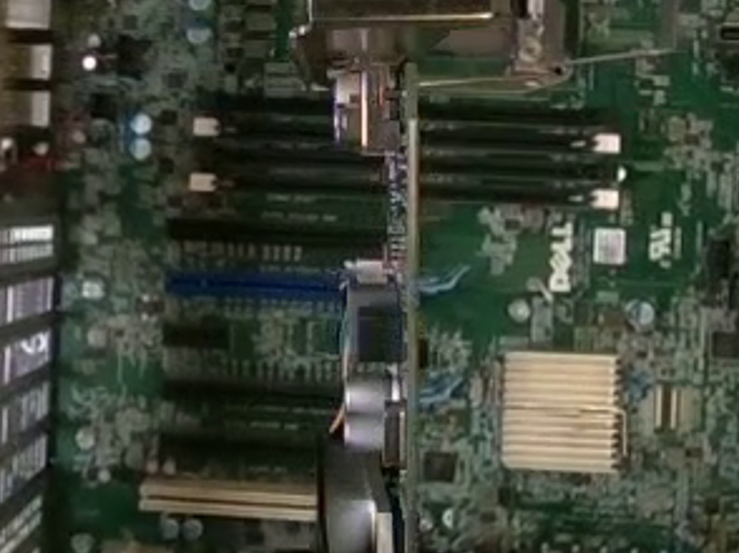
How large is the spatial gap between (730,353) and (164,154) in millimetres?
228

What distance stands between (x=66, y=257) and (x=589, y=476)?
0.218 meters

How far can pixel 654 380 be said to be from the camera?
1.273 feet

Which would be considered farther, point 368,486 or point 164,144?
point 164,144

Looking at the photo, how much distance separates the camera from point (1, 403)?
0.326m

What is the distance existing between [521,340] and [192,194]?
13.8 cm

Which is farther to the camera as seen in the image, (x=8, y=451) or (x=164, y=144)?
(x=164, y=144)

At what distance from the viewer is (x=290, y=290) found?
0.383 metres

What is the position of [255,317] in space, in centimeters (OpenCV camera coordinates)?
(-4.5, 1.6, 38.3)

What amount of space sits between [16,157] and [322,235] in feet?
0.386

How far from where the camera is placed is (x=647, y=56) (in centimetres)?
38.0

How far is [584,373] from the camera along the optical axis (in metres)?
0.383

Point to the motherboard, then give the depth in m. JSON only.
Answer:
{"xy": [689, 219], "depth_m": 0.385}

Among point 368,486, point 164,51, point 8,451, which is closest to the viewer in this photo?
point 368,486

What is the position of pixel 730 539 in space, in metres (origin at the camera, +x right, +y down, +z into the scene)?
(0.135, 0.098, 0.392)

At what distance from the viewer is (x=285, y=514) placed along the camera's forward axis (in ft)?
1.251

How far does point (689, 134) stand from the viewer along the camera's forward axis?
38.3cm

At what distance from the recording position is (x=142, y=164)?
378mm

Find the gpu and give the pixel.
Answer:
[373,345]
